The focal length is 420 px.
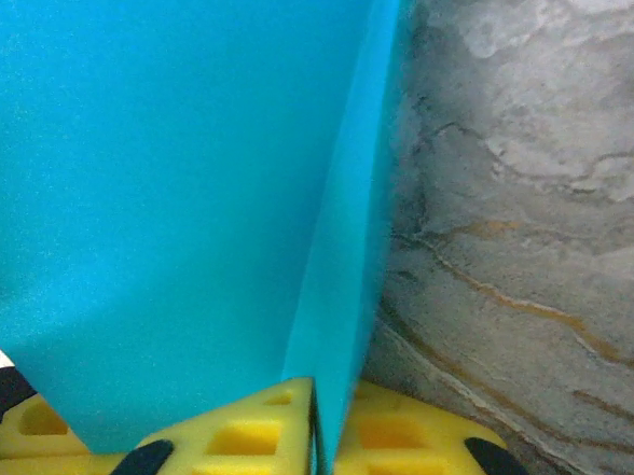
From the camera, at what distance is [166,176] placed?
0.078 m

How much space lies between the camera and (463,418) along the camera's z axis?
7.4cm

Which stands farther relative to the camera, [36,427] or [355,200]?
[36,427]

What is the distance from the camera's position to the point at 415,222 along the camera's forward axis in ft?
0.235

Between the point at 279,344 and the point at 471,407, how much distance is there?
0.138 ft

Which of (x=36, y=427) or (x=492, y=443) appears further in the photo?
(x=36, y=427)

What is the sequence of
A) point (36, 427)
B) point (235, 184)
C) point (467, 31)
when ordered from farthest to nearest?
point (36, 427) > point (235, 184) > point (467, 31)

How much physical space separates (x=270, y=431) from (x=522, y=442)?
41 millimetres

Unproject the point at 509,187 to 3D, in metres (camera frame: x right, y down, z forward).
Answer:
(0.028, -0.007, 0.060)

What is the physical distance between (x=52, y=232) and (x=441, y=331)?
0.075m

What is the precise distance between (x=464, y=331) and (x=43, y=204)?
0.080m

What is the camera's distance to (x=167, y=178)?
0.079 metres

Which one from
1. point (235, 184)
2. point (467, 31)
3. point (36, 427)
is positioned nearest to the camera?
point (467, 31)

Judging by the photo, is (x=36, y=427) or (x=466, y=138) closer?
(x=466, y=138)

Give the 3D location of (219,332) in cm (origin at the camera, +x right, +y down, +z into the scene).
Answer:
(-2.1, 2.1, 9.2)

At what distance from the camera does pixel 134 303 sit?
8.8 centimetres

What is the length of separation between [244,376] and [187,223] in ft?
0.130

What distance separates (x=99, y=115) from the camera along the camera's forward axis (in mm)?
74

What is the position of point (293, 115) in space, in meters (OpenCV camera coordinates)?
(-0.004, -0.022, 0.075)

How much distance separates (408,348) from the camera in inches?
3.10

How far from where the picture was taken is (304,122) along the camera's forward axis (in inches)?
2.96

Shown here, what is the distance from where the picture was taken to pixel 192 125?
7.5cm
